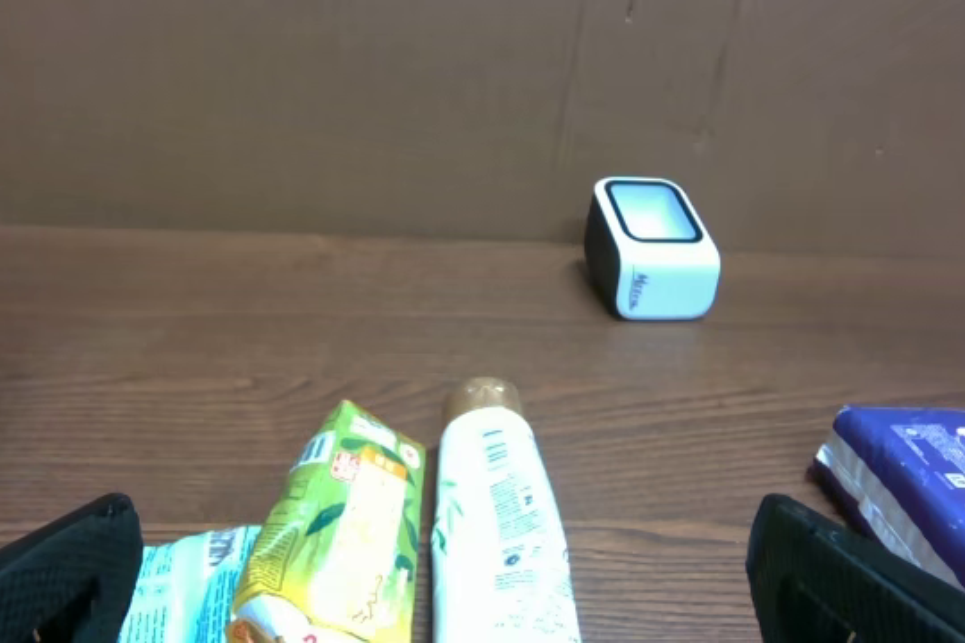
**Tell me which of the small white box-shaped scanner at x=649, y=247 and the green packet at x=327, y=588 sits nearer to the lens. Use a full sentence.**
Checking the small white box-shaped scanner at x=649, y=247 against the green packet at x=327, y=588, the one with less depth is the green packet.

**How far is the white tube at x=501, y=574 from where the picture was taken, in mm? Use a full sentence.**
The camera is separated from the white tube at x=501, y=574 by 236 mm.

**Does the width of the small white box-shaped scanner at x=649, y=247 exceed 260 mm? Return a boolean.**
false

